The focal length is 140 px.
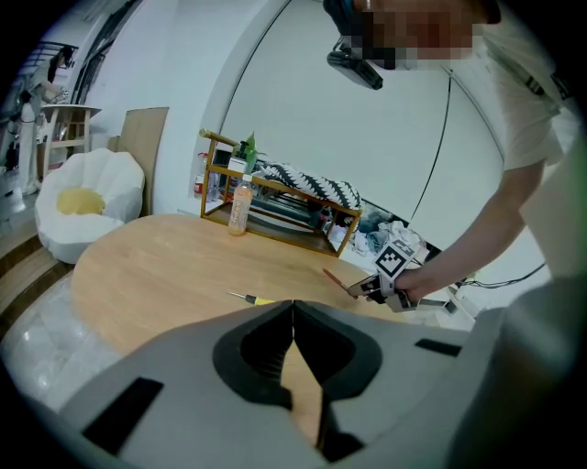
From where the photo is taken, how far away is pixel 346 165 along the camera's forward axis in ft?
3.012

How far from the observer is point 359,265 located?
1010 millimetres

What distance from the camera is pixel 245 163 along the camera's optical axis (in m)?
0.504

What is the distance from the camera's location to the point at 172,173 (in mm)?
741

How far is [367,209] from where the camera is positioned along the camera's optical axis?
4.771 ft

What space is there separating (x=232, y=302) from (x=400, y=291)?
1.232 feet

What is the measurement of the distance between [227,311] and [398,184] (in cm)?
135.3

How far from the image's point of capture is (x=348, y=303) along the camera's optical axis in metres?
0.369

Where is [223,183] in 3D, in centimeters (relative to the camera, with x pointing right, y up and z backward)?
(-67.1, 47.5, -118.7)

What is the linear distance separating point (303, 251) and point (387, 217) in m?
1.297

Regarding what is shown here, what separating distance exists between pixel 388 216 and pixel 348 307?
1.402 m

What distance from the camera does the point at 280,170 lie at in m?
0.496

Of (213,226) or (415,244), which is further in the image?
(415,244)

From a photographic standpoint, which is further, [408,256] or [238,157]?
[238,157]

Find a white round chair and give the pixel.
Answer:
(87,202)

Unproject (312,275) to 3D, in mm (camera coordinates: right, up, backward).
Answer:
(60, -139, -448)

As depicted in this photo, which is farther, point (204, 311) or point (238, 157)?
point (238, 157)

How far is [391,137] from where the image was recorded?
81.5 centimetres
